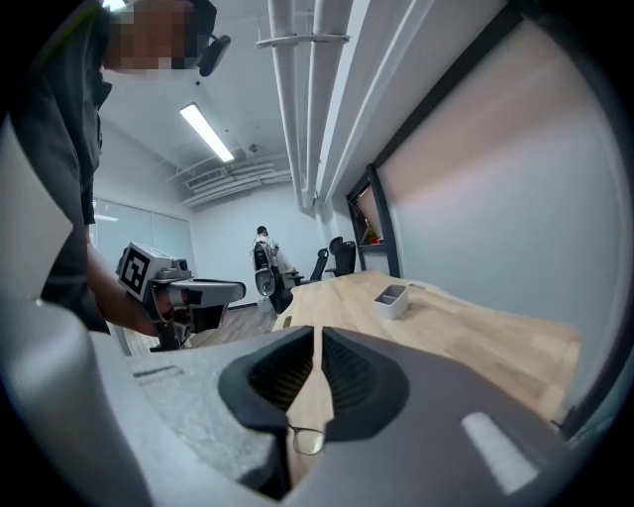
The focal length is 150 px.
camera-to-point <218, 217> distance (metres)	3.14
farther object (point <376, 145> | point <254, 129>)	point <254, 129>
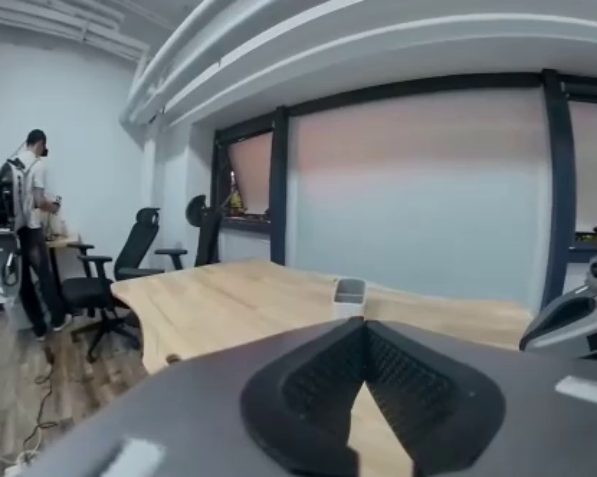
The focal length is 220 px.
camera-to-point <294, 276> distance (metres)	1.03
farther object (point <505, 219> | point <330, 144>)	point <330, 144>
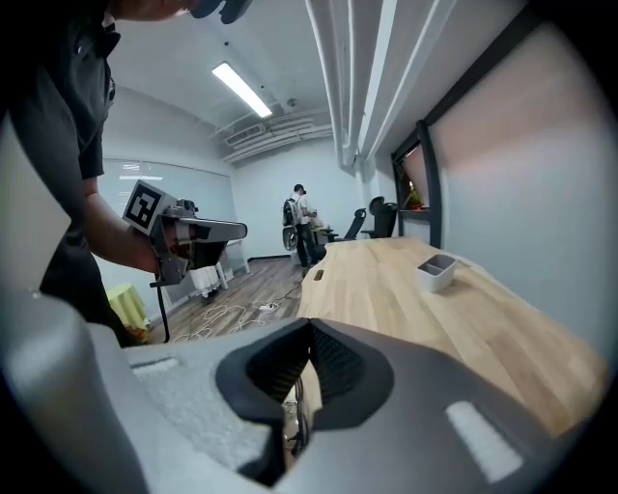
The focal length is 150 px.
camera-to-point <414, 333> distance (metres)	0.26
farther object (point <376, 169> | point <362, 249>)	point <376, 169>
